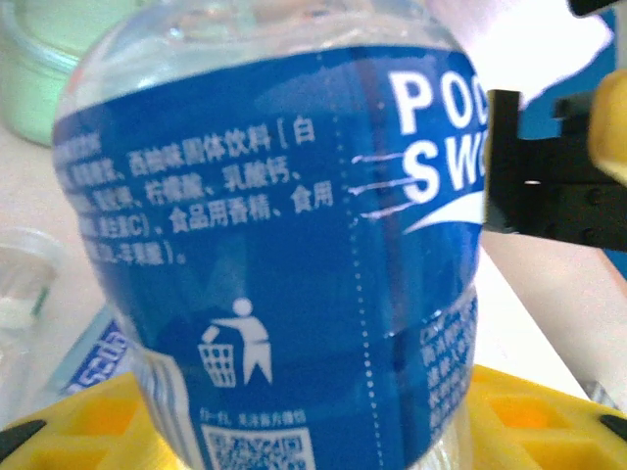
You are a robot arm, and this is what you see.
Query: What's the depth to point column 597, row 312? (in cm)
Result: 61.0 cm.
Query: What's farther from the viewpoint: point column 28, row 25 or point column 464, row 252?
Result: Point column 28, row 25.
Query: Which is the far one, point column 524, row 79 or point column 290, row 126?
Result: Point column 524, row 79.
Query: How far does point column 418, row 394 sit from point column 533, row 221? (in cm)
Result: 13.6 cm.
